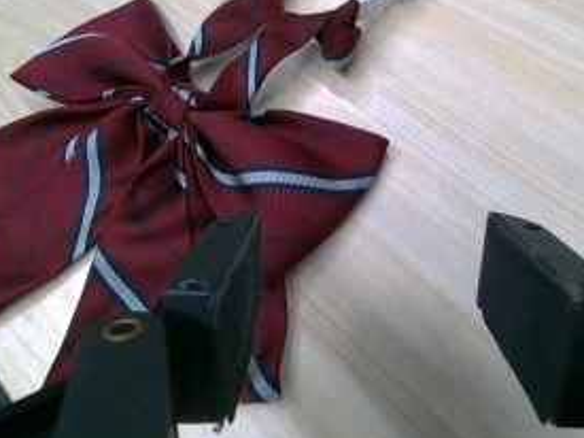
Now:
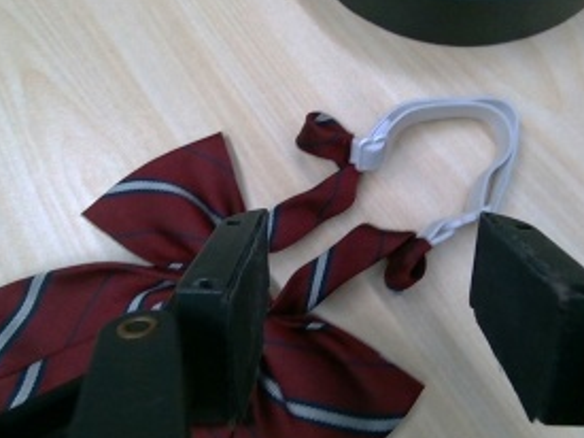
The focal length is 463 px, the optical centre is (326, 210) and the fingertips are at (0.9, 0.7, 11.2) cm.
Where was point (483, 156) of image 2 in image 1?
out of view
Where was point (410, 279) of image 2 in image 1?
[347, 47]
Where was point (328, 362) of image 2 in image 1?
[278, 139]
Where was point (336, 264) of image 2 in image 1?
[267, 51]
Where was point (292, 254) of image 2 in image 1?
[224, 55]
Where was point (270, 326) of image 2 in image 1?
[210, 122]
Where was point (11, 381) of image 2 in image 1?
out of view
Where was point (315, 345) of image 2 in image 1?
[261, 128]
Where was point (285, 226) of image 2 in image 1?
[215, 36]
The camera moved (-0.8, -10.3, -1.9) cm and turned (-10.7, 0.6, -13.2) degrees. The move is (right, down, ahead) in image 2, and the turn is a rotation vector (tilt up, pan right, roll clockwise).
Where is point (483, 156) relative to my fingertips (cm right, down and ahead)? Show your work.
In image 1: out of view, so can't triangulate
Depth by eye ≈ 17.7 cm
Right of the camera = (x - centre x) * depth / focal length = (483 - 326) * 17.7 / 463 = 6.0 cm
Down from the camera = (y - centre y) * depth / focal length = (156 - 210) * 17.7 / 463 = -2.1 cm
Offset = (right, down, depth) - fingertips = (6.0, -2.1, 17.7) - (0.9, 0.7, 11.2) = (5.1, -2.8, 6.5) cm
Between the fingers? no
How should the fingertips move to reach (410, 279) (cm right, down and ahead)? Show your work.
In image 1: (347, 47)
Lens distortion: small
Without the rotation = (347, 47) rotated by (10.7, -0.6, 13.2) degrees = (394, -48)
Shift in y = -48 - 279 = -327 px
Pixels from centre = -48 - 210 = -258 px
Depth = (focal length * move down - pixels from centre * move ahead) / shift = (463 * (-10.3) - (-258) * (-1.9)) / (-327) = (-4768.9 - 490.2) / (-327) = -5259.1 / (-327) = 16.1 cm
Right of the camera = (x - centre x) * depth / focal length = (410 - 326) * 16.1 / 463 = 2.9 cm
Down from the camera = (y - centre y) * depth / focal length = (279 - 210) * 16.1 / 463 = 2.4 cm
Offset = (right, down, depth) - fingertips = (2.9, 2.4, 16.1) - (0.9, 0.7, 11.2) = (2.0, 1.7, 4.9) cm
Between the fingers? no
